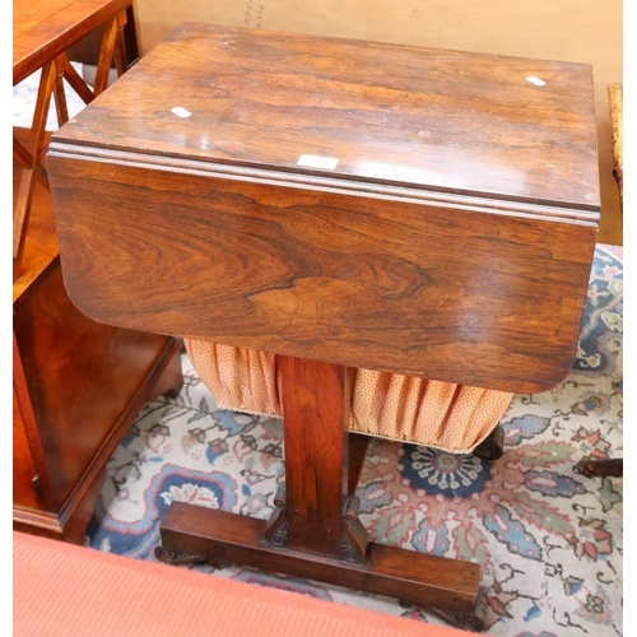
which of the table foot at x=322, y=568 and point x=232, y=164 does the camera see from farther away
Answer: The table foot at x=322, y=568
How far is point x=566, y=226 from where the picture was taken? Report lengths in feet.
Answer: 3.8 feet
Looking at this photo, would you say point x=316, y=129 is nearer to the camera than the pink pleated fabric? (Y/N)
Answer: Y
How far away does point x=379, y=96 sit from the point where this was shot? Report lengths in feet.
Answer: 4.4 feet
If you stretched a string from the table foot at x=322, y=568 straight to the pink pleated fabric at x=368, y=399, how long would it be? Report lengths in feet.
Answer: 0.8 feet
